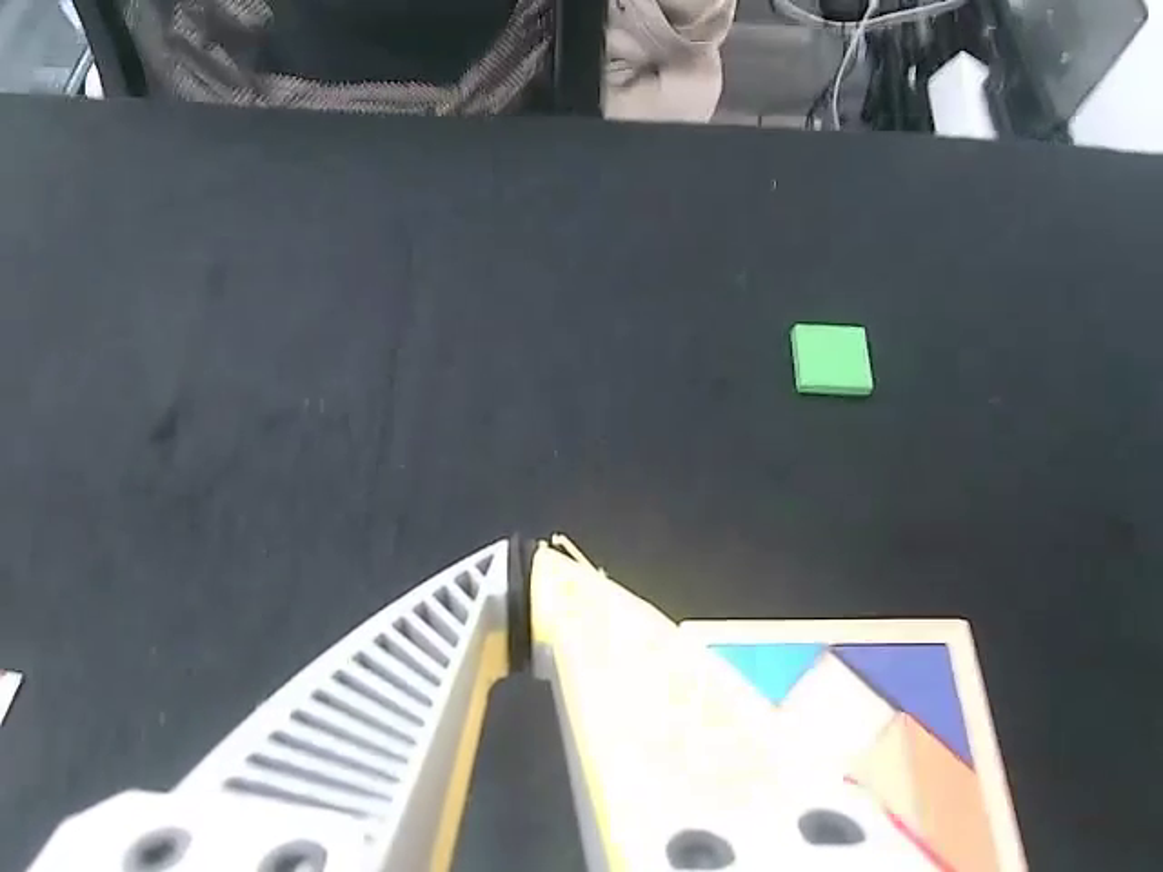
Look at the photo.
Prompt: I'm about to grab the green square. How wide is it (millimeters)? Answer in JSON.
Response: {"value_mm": 38}

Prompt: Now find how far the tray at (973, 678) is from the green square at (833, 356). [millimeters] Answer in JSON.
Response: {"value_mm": 159}

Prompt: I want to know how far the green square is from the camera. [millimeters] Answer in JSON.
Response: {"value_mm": 415}

